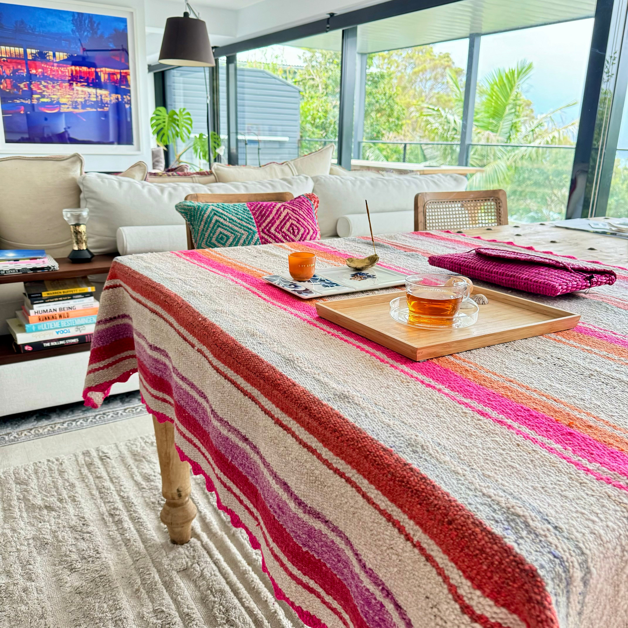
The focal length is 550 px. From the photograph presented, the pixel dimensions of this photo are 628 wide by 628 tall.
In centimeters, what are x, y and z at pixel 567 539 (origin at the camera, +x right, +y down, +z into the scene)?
(17, 15, 36)

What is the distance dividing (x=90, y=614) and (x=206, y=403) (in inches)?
29.4

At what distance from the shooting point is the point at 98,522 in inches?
58.0

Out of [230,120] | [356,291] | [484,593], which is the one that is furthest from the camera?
[230,120]

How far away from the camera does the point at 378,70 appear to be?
6.48 meters

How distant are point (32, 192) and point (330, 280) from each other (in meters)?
1.72

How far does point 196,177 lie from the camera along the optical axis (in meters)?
2.67

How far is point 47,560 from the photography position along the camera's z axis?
1.33m

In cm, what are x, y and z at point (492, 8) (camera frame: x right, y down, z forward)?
(155, -266, 476)

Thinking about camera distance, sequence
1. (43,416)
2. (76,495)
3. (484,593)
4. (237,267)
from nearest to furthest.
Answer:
(484,593)
(237,267)
(76,495)
(43,416)

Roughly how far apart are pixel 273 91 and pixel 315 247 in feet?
21.0

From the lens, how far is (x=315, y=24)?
5.47 m

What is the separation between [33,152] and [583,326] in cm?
554

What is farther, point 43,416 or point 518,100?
point 518,100

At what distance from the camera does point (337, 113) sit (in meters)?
5.93

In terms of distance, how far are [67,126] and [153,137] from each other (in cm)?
325

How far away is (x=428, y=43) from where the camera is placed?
20.4 feet

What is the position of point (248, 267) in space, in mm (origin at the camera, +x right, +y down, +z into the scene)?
(-131, -93, 1096)

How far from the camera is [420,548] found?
0.39 meters

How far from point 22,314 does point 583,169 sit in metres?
3.28

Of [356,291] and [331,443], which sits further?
[356,291]

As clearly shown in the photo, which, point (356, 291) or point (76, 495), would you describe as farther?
point (76, 495)

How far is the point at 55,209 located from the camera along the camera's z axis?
7.36 ft
